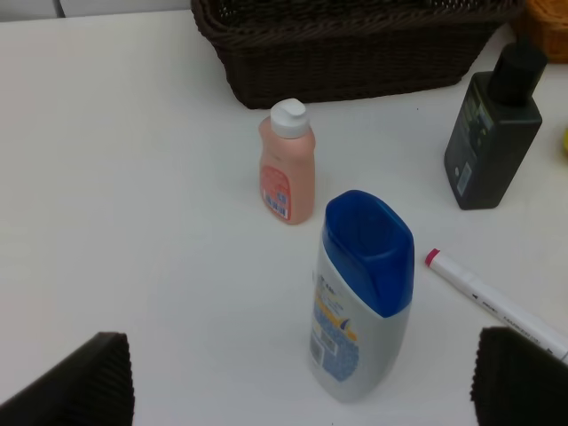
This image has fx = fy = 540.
The distance between the lens and the tall spray bottle at (359, 293) is two hundred sixty-two millimetres.
The distance between the lens and the point at (213, 224) is four hundred fifty-eight millimetres.
The distance between the lens and the point at (55, 139) is five hundred seven millimetres.
The distance between the lens and the point at (477, 119) is four hundred twenty millimetres.
